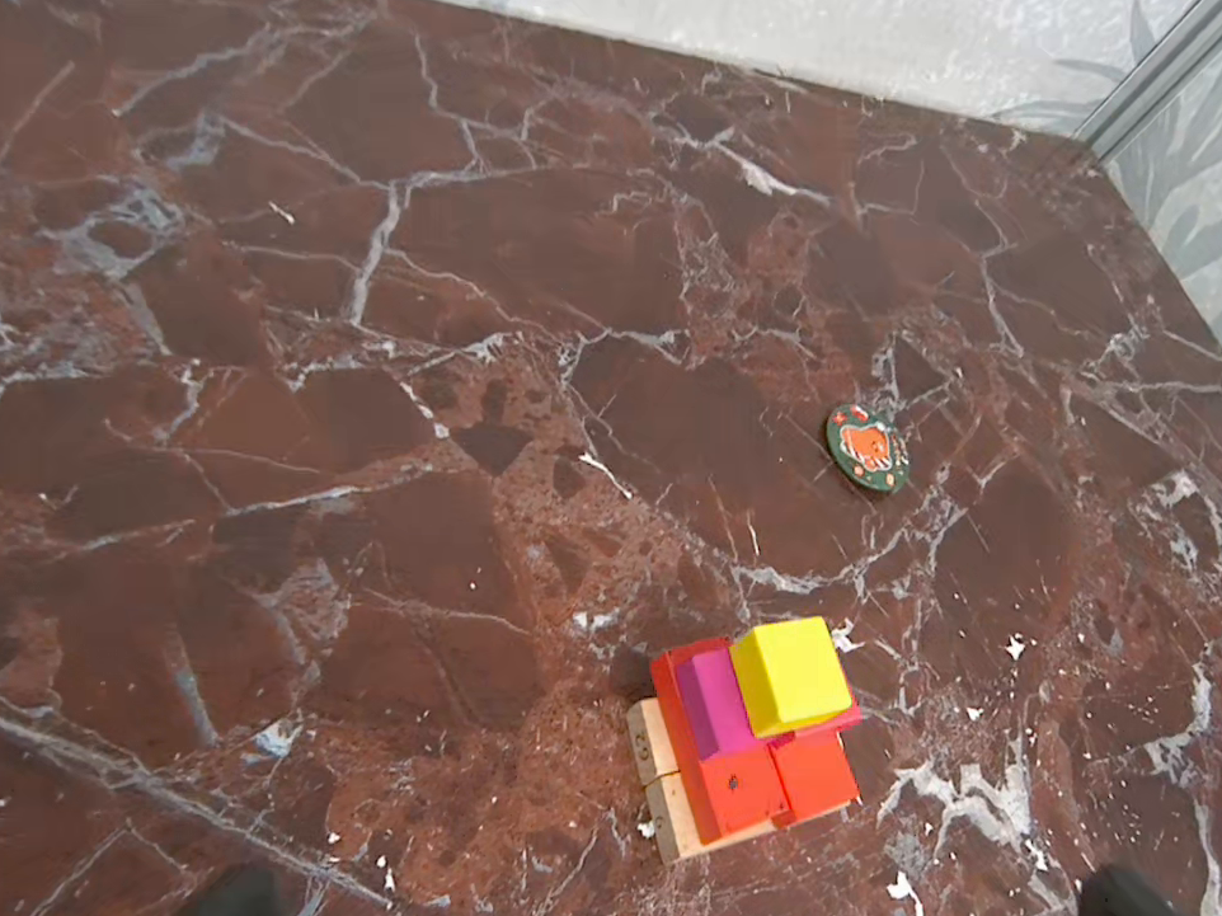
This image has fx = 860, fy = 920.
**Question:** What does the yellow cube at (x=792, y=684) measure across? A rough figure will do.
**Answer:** approx. 3 centimeters

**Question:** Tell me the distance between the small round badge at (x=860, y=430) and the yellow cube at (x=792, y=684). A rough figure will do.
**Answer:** approx. 19 centimeters

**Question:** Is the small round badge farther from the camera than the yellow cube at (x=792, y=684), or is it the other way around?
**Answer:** the small round badge

